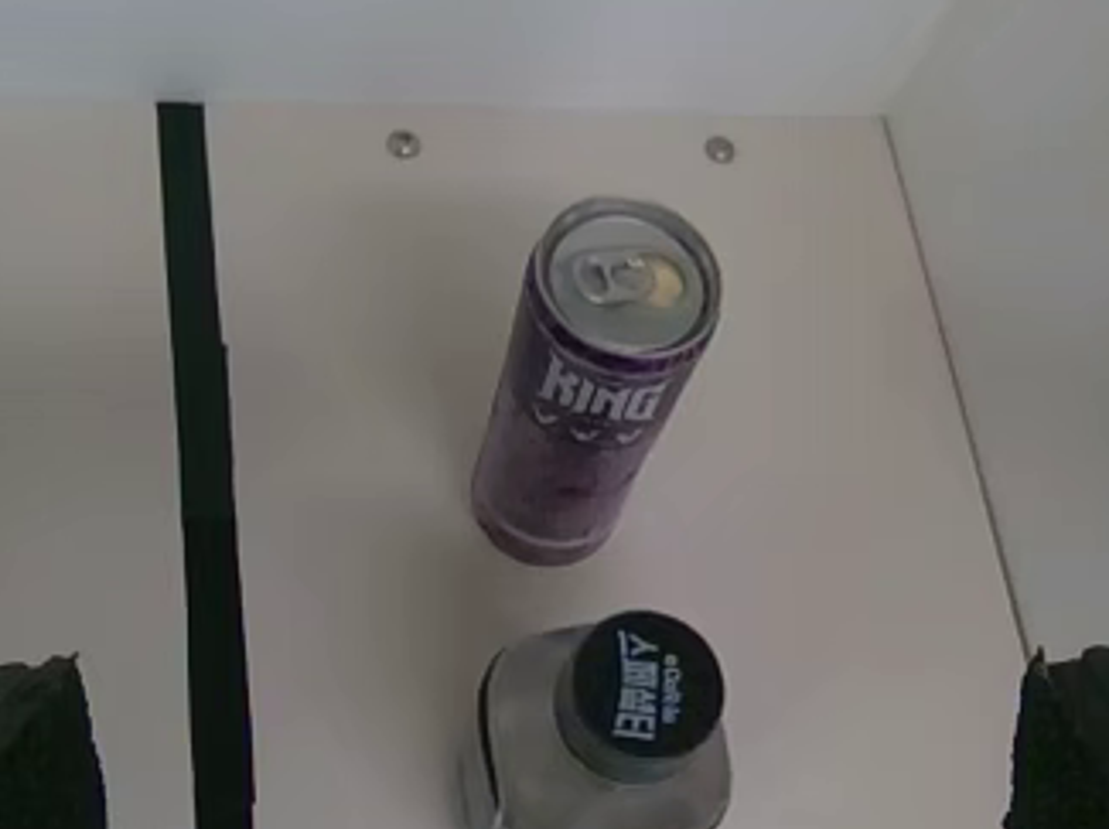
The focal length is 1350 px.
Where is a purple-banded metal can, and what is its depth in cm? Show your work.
Location: (619, 315)
Endpoints: (506, 362), (675, 404)
Size in pixels = √((675 − 506)² + (404 − 362)²) = 174 px
Physical size ≈ 5.2 cm
Distance from the camera = focal length × physical size ÷ size in pixels = 1350 × 5.2 ÷ 174 = 40.3 cm
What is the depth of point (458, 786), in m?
0.472
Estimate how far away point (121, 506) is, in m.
0.480
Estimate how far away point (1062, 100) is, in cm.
50.2
